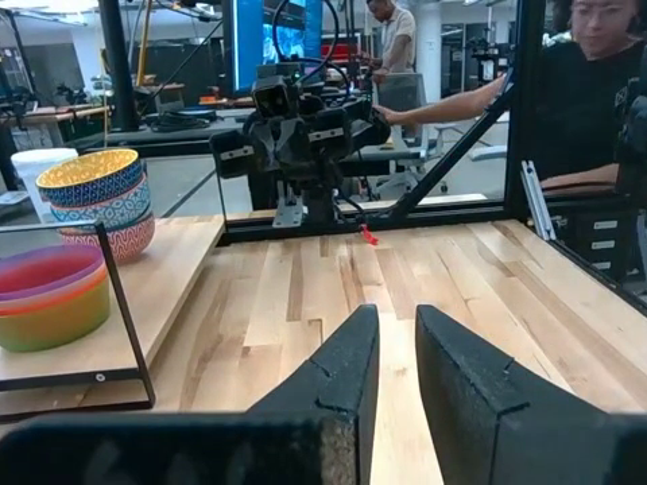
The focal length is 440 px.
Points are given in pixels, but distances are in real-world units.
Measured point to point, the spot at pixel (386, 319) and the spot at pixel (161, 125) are 957 mm apart.
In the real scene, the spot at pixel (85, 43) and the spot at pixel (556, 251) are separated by 5505 mm, point to point.
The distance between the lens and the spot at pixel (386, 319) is 507 mm.
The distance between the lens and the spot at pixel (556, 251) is 640 mm.
